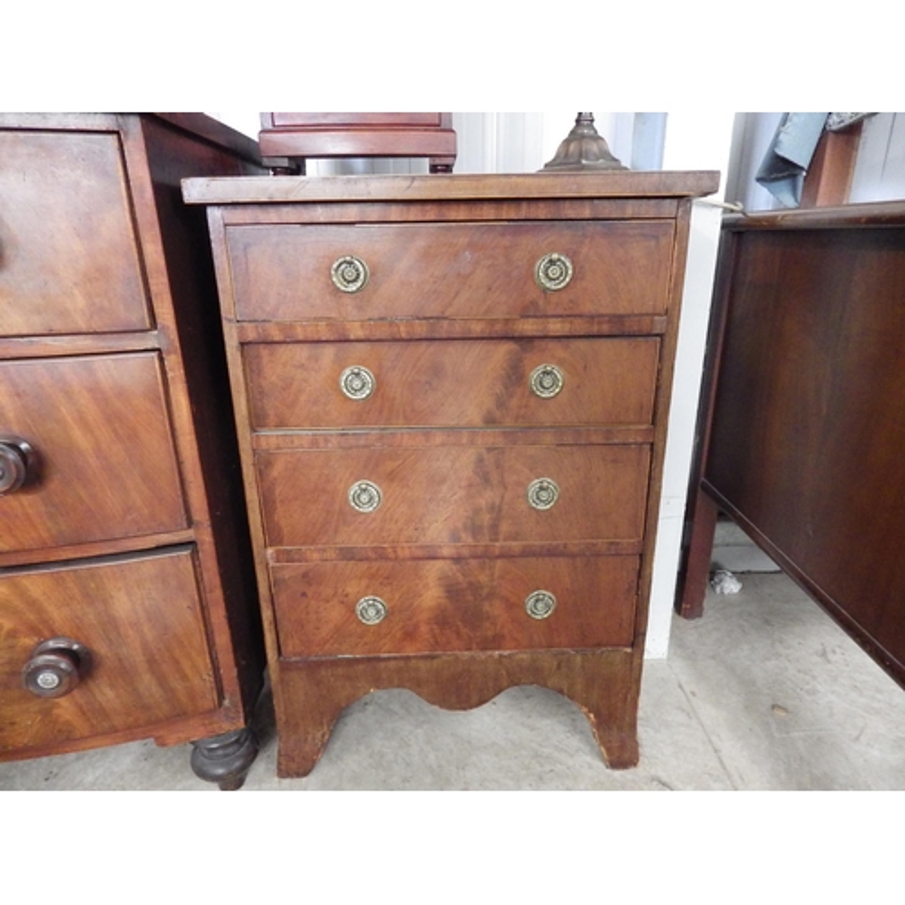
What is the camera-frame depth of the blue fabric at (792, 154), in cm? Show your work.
Opposite edges: (814, 112), (781, 207)
Physical size across the line of sight ~ 23.8 cm
Size in pixels = sqrt((814 - 781)**2 + (207 - 112)**2) = 101 px
Focal length ~ 600 px
Distance from the camera = focal length * physical size / size in pixels = 600 * 23.8 / 101 = 141.4 cm
